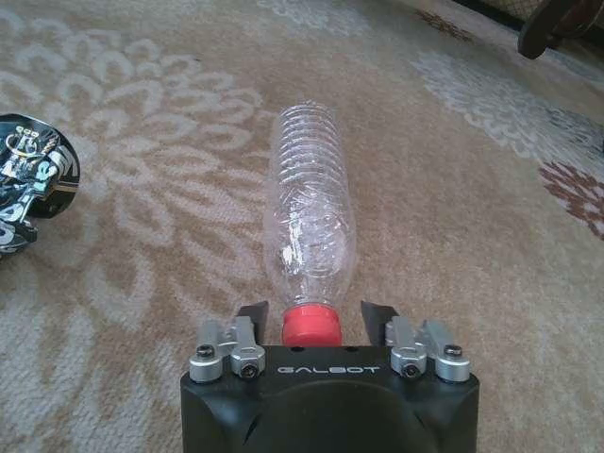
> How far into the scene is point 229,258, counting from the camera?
253mm
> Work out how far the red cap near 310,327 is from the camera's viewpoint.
186mm
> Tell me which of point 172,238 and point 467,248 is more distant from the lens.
Point 467,248
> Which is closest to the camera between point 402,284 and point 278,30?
Point 402,284
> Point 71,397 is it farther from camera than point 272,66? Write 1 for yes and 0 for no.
0
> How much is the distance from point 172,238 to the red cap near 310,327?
118mm
